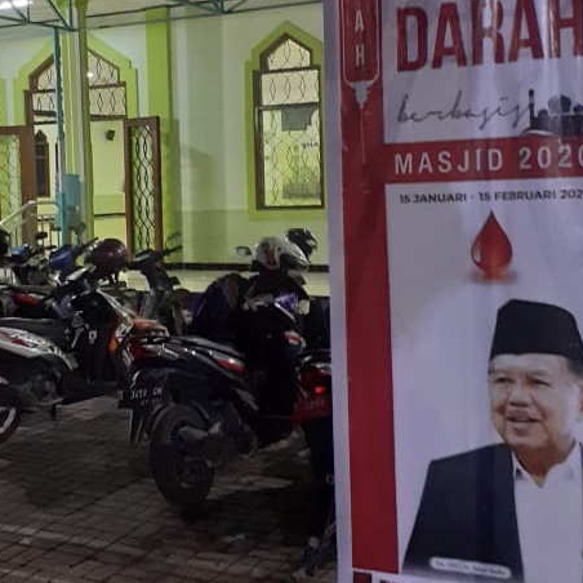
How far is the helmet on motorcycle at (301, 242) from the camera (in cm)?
751.6
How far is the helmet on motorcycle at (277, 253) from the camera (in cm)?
560.5
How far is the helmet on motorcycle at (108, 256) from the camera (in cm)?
683.2
